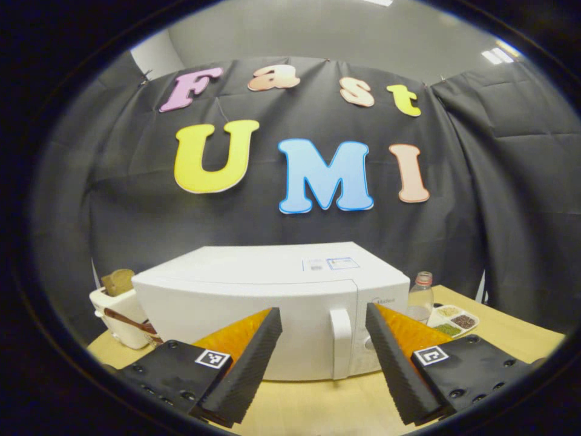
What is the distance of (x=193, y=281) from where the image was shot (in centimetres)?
24.1

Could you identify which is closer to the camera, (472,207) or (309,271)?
(309,271)

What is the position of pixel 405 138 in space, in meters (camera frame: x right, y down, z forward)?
(0.551, -0.455, 0.757)

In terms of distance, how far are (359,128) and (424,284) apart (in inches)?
30.71

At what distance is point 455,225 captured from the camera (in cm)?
67.4

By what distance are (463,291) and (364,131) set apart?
1.081m

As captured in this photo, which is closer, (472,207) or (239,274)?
(239,274)

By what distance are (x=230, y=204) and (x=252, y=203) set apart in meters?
0.081

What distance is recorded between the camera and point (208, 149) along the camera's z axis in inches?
26.93

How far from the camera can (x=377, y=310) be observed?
12.4 centimetres

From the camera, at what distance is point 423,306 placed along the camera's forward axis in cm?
26.6

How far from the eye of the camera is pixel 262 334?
0.104m

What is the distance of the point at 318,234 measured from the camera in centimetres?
68.5

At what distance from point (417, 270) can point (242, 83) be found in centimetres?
130.6

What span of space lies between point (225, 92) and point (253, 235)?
0.785 metres

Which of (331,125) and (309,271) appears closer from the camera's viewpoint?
(309,271)

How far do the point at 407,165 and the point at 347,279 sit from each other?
75.0 cm

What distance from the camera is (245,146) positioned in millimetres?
697

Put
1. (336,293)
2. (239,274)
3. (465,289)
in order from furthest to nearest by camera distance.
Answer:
(465,289)
(239,274)
(336,293)

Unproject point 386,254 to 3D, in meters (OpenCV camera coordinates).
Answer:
(0.370, 0.161, 0.674)

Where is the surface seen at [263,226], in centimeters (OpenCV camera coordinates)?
(-9.7, 3.5, 68.2)

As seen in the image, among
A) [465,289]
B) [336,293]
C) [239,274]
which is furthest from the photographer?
[465,289]

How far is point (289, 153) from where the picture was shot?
0.711 metres
